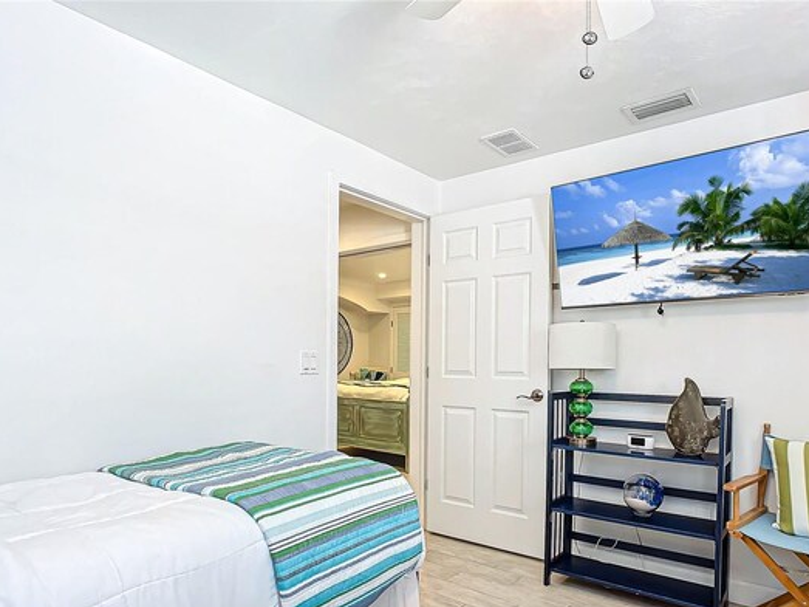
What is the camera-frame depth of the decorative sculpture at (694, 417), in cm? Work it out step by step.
Edge pixels: (689, 378), (689, 457)
True size parallel to the image plane ≈ 38.5 cm
Size in pixels = 457 - 378 = 79 px
Focal length ≈ 530 px
Depth = focal length × true size / size in pixels = 530 × 38.5 / 79 = 258.3 cm
